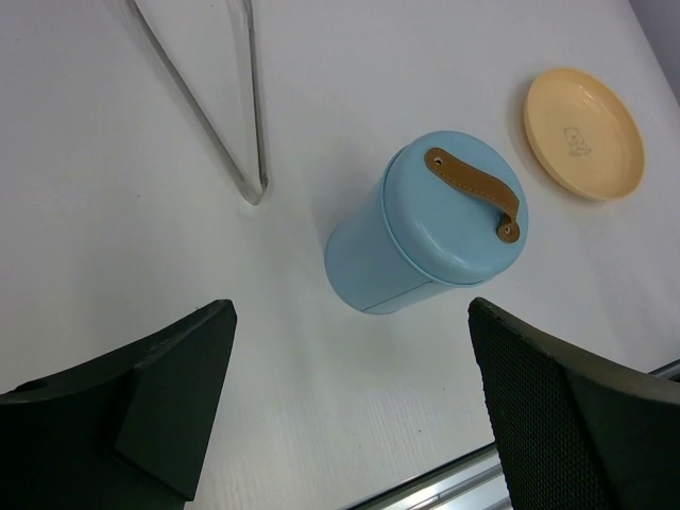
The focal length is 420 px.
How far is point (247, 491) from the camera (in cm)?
32.7
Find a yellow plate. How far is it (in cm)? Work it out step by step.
Position in the image: (584, 137)
Opposite edges: (542, 74), (623, 195)
Size in the image = sqrt((623 - 542)**2 + (195 - 74)**2) = 146 px
Real size ~ 19.6 cm
Depth = focal length * real size / size in the image = 420 * 19.6 / 146 = 56.4 cm
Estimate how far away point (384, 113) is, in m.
0.478
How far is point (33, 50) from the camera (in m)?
0.370
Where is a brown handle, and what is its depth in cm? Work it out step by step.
Position in the image: (461, 175)
Opposite edges: (438, 147), (519, 227)
Size in the image = sqrt((519 - 438)**2 + (227 - 147)**2) = 114 px
Real size ~ 7.5 cm
Depth = focal length * real size / size in the image = 420 * 7.5 / 114 = 27.6 cm
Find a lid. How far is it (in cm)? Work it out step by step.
Position in the image: (447, 228)
Opposite edges: (412, 142), (499, 272)
Size in the image = sqrt((499 - 412)**2 + (272 - 142)**2) = 156 px
Real size ~ 10.1 cm
Depth = focal length * real size / size in the image = 420 * 10.1 / 156 = 27.2 cm
